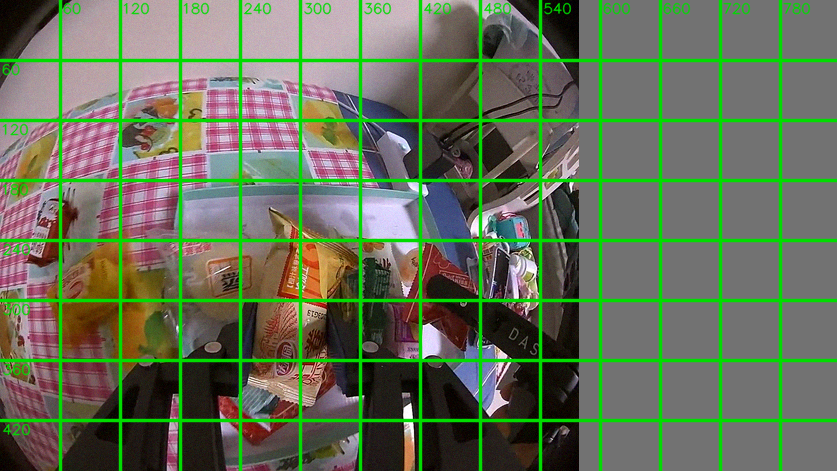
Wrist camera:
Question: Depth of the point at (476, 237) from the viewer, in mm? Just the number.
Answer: 336

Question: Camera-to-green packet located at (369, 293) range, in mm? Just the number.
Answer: 160

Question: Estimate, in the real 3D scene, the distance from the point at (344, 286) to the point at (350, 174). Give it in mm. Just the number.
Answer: 173

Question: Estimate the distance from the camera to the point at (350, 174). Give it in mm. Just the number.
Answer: 269

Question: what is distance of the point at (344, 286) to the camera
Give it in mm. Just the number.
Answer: 154

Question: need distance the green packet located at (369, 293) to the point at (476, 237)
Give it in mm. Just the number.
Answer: 372

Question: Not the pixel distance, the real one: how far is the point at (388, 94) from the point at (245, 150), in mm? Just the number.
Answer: 372

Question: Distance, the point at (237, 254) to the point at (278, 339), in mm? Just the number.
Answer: 65

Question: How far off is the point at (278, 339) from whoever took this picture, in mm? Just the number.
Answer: 93

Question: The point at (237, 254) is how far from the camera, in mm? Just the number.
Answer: 139

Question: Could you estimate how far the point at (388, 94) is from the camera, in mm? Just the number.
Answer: 362

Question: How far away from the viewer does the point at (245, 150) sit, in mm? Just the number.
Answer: 238

